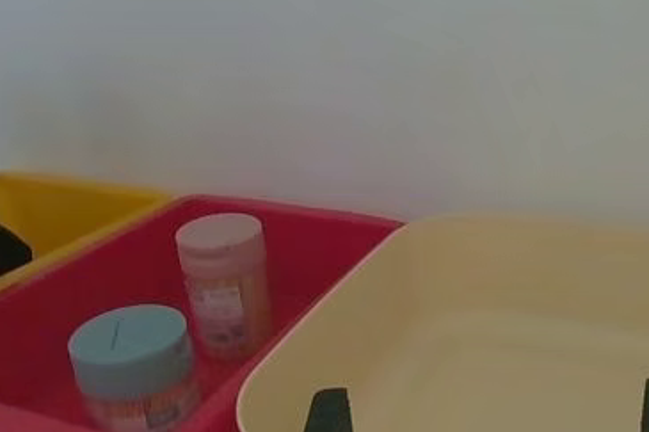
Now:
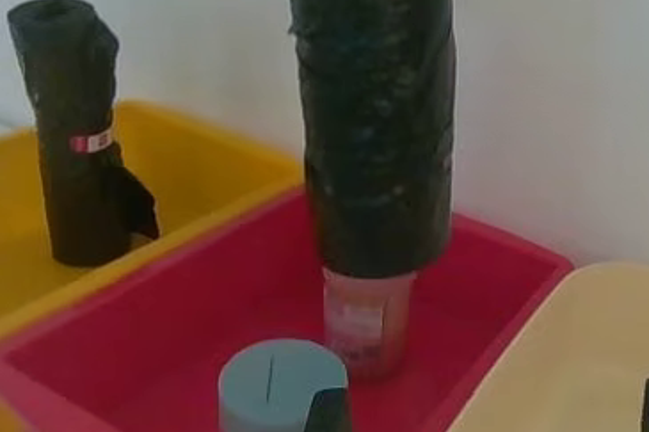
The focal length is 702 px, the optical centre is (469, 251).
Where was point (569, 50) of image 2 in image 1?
[365, 46]
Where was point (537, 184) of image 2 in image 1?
[369, 168]
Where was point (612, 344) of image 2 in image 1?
[457, 290]
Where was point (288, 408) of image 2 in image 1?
[132, 350]
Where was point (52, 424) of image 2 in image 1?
out of view
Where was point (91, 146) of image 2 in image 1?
out of view
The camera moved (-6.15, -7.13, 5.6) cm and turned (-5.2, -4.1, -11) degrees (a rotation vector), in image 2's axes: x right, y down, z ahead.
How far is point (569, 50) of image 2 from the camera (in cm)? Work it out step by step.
In image 1: (365, 46)
Lens distortion: small
Corrected for the turn = (365, 46) rotated by (5.2, 4.1, 11) degrees = (461, -35)
Shift in x = 461 − 569 = -108 px
Pixels from centre = 461 − 469 = -8 px
Depth = (focal length × move right − pixels from centre × move ahead) ÷ shift = (702 × (-6.15) − (-8) × 5.6) ÷ (-108) = (-4317.3 − (-44.8)) ÷ (-108) = -4272.5 ÷ (-108) = 39.6 cm
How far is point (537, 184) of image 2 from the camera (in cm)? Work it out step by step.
In image 1: (369, 168)
Lens distortion: small
Corrected for the turn = (369, 168) rotated by (5.2, 4.1, 11) degrees = (442, 91)
Shift in x = 442 − 537 = -95 px
Pixels from centre = 442 − 469 = -27 px
Depth = (focal length × move right − pixels from centre × move ahead) ÷ shift = (702 × (-6.15) − (-27) × 5.6) ÷ (-95) = (-4317.3 − (-151.2)) ÷ (-95) = -4166.1 ÷ (-95) = 43.9 cm
